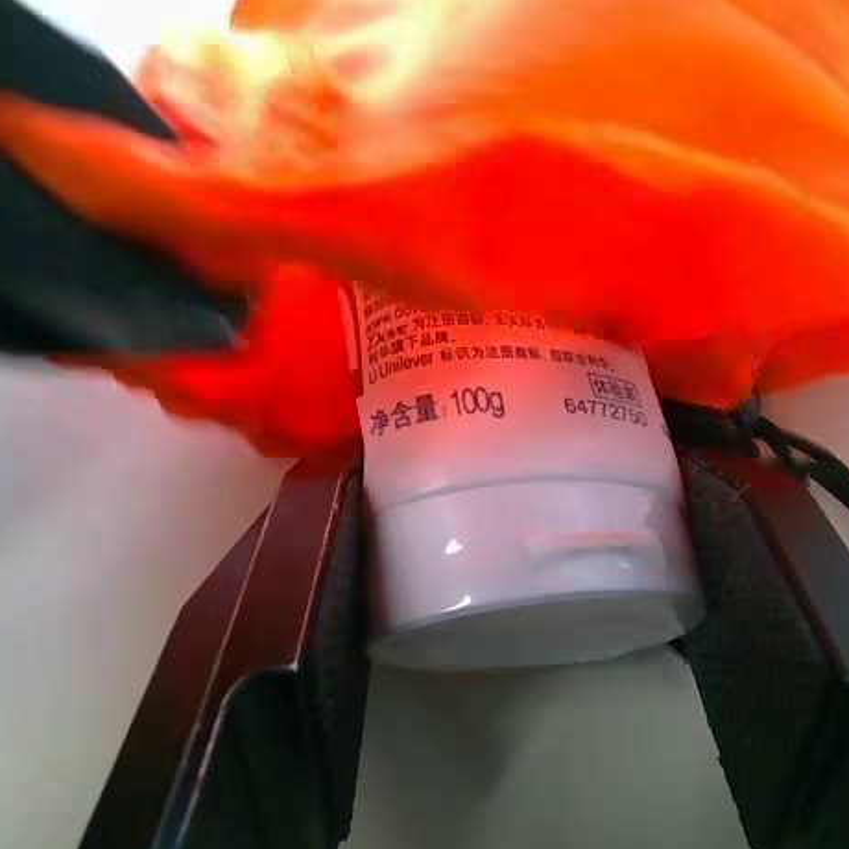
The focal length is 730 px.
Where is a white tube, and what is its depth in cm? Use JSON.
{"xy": [512, 521], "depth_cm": 7.1}
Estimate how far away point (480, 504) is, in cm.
7.3
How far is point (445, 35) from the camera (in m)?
0.075
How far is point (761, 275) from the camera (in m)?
0.081
